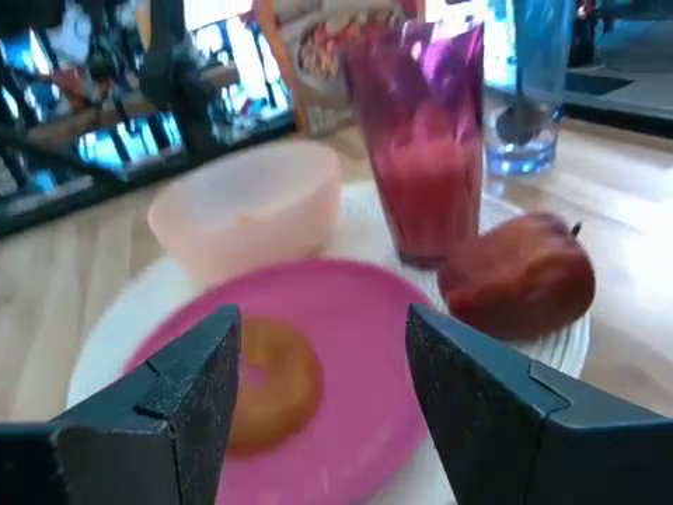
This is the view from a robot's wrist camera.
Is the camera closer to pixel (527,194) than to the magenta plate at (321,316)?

No.

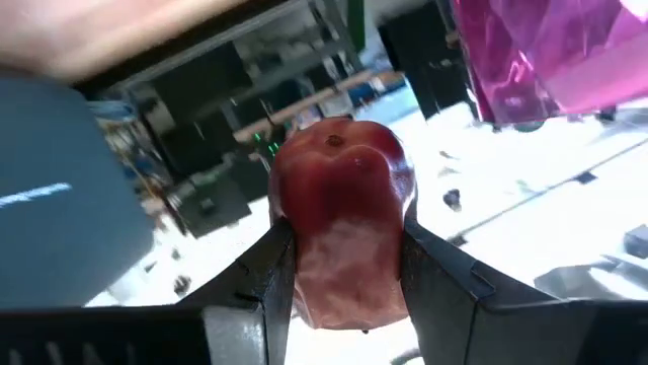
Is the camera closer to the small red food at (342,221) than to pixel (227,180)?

Yes.

